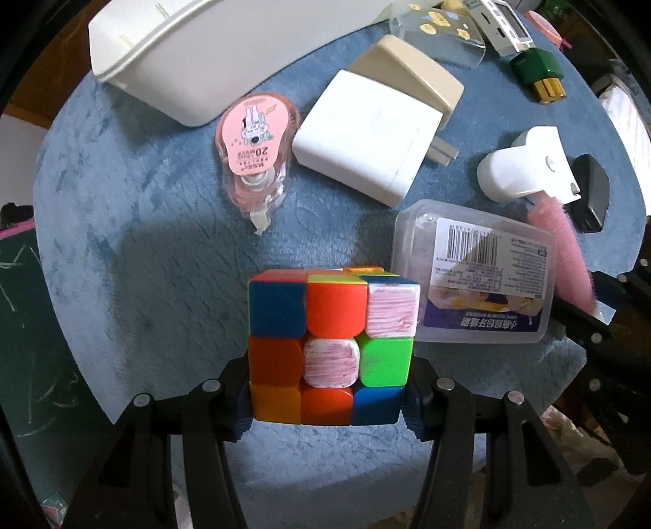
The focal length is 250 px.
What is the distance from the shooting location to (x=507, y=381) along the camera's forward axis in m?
0.105

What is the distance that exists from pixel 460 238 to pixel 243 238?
0.310 feet

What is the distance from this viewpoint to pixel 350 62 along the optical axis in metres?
0.104

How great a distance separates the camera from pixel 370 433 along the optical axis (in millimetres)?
112

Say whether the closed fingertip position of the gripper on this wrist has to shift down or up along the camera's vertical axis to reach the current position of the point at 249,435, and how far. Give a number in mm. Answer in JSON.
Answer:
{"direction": "down", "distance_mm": 59}

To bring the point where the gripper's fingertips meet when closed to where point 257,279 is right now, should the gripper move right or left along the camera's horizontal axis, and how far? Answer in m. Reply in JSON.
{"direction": "left", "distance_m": 0.021}

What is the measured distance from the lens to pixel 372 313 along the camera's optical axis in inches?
2.90

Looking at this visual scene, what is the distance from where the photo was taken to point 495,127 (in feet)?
0.326

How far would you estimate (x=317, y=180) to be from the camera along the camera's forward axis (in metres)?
0.108

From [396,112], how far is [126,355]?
0.670 feet

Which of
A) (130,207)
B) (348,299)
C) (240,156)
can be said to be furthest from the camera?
(130,207)

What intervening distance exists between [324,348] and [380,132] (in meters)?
0.076

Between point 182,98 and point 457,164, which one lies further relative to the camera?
point 457,164

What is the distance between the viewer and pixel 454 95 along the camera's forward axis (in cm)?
7.1

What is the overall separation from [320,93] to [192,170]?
79 millimetres

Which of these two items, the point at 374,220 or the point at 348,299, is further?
the point at 374,220

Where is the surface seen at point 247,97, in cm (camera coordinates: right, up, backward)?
(-4.2, 9.3, -10.4)

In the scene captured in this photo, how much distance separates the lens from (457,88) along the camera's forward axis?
2.78 inches

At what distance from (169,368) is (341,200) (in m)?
0.134

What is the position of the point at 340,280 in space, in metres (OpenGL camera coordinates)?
(0.004, -0.003, -0.076)

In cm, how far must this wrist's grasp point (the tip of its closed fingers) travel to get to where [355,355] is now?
5.7

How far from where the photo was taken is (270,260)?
0.111 m

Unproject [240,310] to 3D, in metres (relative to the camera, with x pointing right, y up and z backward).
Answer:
(-0.041, -0.018, -0.114)

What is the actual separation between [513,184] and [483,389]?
10.7cm

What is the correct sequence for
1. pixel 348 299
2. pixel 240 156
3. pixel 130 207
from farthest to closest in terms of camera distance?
pixel 130 207 > pixel 240 156 > pixel 348 299

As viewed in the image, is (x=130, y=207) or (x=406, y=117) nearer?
(x=406, y=117)

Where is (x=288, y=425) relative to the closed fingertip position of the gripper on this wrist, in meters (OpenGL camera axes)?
(-0.020, -0.048, 0.015)
